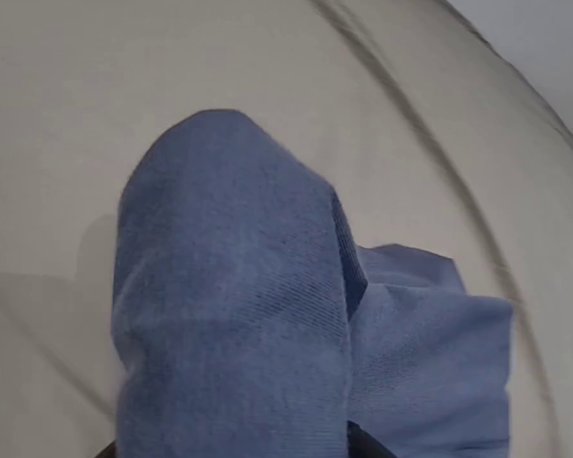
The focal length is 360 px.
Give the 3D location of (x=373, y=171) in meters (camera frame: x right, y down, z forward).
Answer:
(0.066, -0.044, 0.270)

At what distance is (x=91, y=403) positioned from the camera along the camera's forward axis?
112 millimetres

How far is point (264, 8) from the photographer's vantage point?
1.138 ft

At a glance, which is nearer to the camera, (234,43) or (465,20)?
(234,43)

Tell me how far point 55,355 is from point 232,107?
7.25 inches

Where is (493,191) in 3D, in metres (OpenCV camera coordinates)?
(0.235, -0.045, 0.373)

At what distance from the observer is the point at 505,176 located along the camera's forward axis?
422mm

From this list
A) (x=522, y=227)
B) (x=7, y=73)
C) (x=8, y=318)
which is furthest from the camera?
(x=522, y=227)

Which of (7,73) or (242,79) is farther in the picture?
(242,79)

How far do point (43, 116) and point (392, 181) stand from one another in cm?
24.3

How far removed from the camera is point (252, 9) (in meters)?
0.33

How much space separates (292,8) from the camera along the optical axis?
1.245 feet

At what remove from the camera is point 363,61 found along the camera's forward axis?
378 millimetres

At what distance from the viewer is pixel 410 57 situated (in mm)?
476

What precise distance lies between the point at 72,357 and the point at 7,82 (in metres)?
0.17

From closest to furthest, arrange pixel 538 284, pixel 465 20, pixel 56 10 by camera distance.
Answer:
pixel 56 10 → pixel 538 284 → pixel 465 20

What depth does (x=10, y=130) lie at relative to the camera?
0.15m

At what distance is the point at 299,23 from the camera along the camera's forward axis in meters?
0.36

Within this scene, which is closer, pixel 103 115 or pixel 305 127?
pixel 103 115

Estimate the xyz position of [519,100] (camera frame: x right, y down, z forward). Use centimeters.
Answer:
(61.9, -34.4, 80.8)

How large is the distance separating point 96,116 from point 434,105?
0.38 meters

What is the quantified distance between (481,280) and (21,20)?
40.9cm

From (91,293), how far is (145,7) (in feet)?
0.83
